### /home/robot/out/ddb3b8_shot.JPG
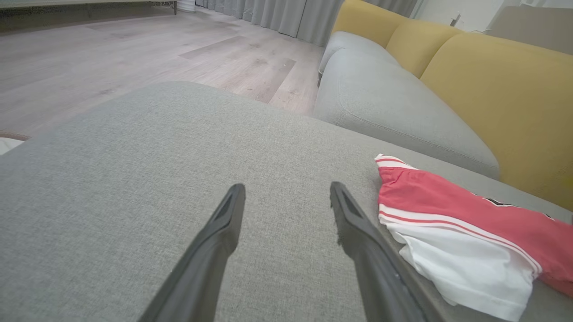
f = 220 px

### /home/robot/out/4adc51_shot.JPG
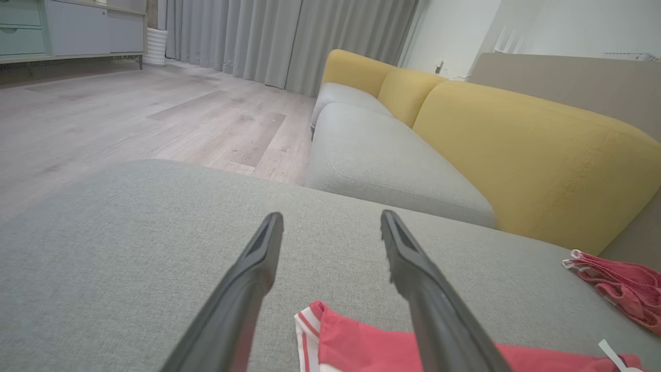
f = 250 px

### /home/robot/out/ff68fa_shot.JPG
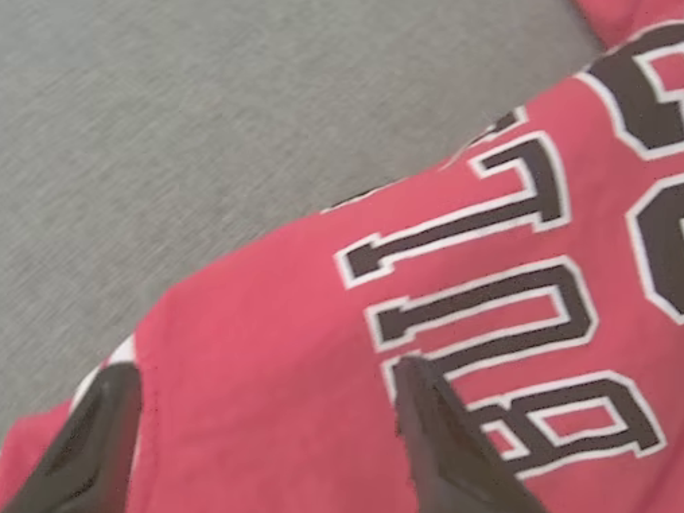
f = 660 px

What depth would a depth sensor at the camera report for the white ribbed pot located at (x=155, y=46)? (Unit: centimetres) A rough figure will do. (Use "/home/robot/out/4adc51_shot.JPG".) 262 cm.
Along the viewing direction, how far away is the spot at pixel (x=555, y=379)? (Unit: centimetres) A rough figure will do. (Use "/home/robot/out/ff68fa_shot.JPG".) 18 cm.
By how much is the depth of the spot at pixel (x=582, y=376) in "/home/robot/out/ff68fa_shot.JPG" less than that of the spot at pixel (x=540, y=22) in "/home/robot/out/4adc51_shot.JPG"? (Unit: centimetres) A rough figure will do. 132 cm.
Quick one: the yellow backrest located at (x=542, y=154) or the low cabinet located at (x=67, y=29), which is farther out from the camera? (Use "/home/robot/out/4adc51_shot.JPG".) The low cabinet.
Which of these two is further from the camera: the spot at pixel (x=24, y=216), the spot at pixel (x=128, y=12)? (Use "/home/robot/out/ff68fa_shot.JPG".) The spot at pixel (x=128, y=12).
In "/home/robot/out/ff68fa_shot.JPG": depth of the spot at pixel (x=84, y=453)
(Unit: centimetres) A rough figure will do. 8 cm.
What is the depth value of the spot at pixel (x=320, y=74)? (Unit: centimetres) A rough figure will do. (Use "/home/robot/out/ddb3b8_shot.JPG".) 172 cm.
